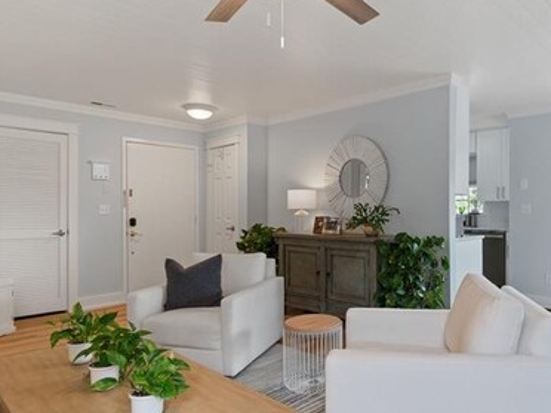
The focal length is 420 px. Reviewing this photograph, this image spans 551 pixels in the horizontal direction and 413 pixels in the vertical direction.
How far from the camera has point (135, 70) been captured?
3862mm

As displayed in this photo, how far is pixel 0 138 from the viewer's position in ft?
15.7

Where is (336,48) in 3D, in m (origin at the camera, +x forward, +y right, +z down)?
(3.10, 0.47, -1.17)

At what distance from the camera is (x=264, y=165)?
5.55 m

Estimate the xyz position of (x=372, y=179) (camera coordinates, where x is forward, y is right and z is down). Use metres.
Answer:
(4.22, 1.02, -0.27)

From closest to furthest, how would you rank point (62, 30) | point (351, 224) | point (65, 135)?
point (62, 30) → point (351, 224) → point (65, 135)

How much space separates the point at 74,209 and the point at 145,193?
814mm

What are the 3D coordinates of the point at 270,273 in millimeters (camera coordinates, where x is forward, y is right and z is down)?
(3524, -18, 555)

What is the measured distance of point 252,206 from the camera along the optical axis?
5.45 meters

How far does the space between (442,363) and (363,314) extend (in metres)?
0.75

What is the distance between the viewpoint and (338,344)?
2666 millimetres

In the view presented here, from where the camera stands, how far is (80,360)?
7.14ft

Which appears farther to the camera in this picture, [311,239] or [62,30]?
[311,239]

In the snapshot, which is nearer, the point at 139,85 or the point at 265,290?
the point at 265,290

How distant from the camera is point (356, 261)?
148 inches

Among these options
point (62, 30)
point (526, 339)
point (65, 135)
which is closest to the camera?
point (526, 339)

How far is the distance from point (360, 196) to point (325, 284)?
102 cm

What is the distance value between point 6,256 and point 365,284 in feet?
12.0

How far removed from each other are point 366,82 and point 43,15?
2.45 meters

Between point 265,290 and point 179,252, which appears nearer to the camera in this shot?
point 265,290

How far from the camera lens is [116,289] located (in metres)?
5.47

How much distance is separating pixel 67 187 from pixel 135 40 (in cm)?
251

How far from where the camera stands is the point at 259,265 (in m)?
3.42
